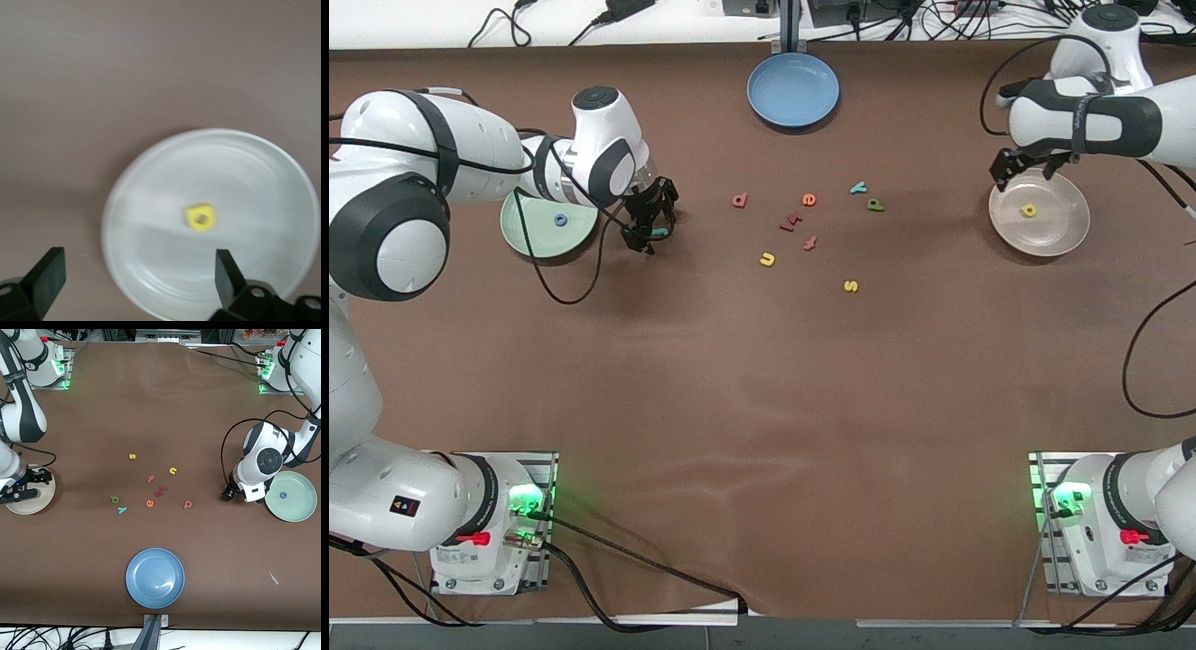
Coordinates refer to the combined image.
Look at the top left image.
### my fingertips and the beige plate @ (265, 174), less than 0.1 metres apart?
Nope.

